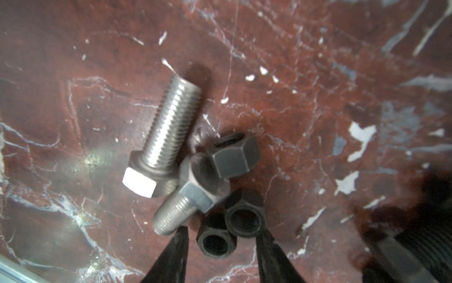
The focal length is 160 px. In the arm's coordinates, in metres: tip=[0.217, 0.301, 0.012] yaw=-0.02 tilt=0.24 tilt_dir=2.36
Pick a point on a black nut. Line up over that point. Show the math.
Black nut: pixel (215, 241)
Going straight down, the gripper lands at: (222, 232)
Offset right in the image ≈ -0.004 m
Offset up in the image ≈ -0.003 m
Image right, in the arm's axes = (cos(yaw), sin(yaw)) = (cos(-0.02), sin(-0.02)) = (1.000, -0.020)
Image up, in the arm's axes = (-sin(yaw), cos(yaw)) = (0.020, 1.000)
Move = offset right * image right + offset up * image up = -0.004 * (1.000, -0.020) + (-0.003) * (0.020, 1.000) = (-0.004, -0.003) m
New position = tip + move = (0.217, 0.301) + (-0.004, -0.003) = (0.213, 0.298) m
Length of the move = sqrt((-0.004)^2 + (-0.003)^2) = 0.005 m
Lined up to begin with (within 0.02 m)? 0.005 < 0.02, so yes
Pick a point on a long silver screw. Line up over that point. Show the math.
Long silver screw: pixel (171, 122)
Going straight down, the gripper lands at: (222, 232)
Offset right in the image ≈ -0.020 m
Offset up in the image ≈ 0.064 m
Image right, in the arm's axes = (cos(yaw), sin(yaw)) = (cos(-0.02), sin(-0.02)) = (1.000, -0.020)
Image up, in the arm's axes = (-sin(yaw), cos(yaw)) = (0.020, 1.000)
Move = offset right * image right + offset up * image up = -0.020 * (1.000, -0.020) + 0.064 * (0.020, 1.000) = (-0.019, 0.064) m
New position = tip + move = (0.217, 0.301) + (-0.019, 0.064) = (0.198, 0.365) m
Length of the move = sqrt((-0.019)^2 + 0.064^2) = 0.067 m
Lined up to begin with (within 0.02 m)? 0.067 >= 0.02, so no
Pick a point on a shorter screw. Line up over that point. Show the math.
Shorter screw: pixel (176, 213)
Going straight down, the gripper lands at: (222, 232)
Offset right in the image ≈ -0.019 m
Offset up in the image ≈ 0.026 m
Image right, in the arm's axes = (cos(yaw), sin(yaw)) = (cos(-0.02), sin(-0.02)) = (1.000, -0.020)
Image up, in the arm's axes = (-sin(yaw), cos(yaw)) = (0.020, 1.000)
Move = offset right * image right + offset up * image up = -0.019 * (1.000, -0.020) + 0.026 * (0.020, 1.000) = (-0.018, 0.026) m
New position = tip + move = (0.217, 0.301) + (-0.018, 0.026) = (0.199, 0.327) m
Length of the move = sqrt((-0.018)^2 + 0.026^2) = 0.032 m
Lined up to begin with (within 0.02 m)? 0.032 >= 0.02, so no
